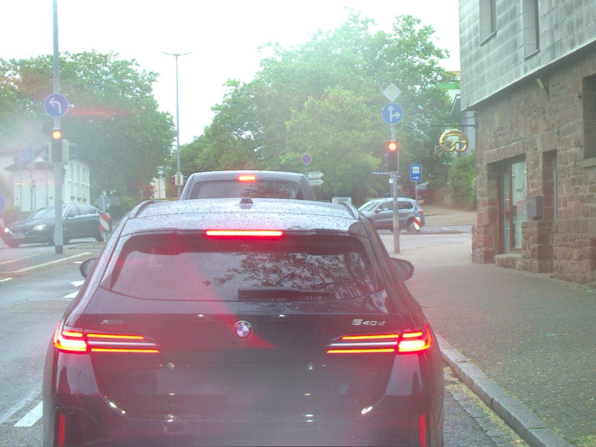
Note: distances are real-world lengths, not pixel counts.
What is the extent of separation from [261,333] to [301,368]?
0.22 m

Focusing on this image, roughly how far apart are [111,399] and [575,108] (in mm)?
15776

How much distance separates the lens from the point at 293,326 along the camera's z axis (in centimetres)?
529

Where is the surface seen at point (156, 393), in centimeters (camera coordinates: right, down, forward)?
(-59, 70, 533)

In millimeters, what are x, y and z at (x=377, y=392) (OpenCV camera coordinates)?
(334, 711, 5395)

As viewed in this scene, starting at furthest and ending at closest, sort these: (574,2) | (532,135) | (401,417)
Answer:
(532,135) → (574,2) → (401,417)

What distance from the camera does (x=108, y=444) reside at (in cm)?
524

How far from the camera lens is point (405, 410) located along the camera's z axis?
532 cm

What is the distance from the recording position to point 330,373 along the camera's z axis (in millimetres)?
5298

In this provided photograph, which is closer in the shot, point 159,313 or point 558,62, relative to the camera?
point 159,313

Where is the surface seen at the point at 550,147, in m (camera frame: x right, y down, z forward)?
(4.30, -1.28, 21.71)

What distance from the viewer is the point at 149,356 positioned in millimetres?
5360

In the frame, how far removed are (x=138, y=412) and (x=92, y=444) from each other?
0.23 m

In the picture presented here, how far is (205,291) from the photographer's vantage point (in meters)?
5.33

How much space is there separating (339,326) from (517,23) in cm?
1821

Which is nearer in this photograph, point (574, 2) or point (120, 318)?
point (120, 318)

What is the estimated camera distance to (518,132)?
78.7ft

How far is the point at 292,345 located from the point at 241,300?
0.28 meters

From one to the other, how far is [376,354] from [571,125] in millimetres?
15732

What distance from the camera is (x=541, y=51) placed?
21466mm

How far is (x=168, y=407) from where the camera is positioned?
533 centimetres

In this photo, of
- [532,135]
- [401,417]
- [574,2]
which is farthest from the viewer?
[532,135]

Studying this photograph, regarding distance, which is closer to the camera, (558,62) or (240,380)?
(240,380)
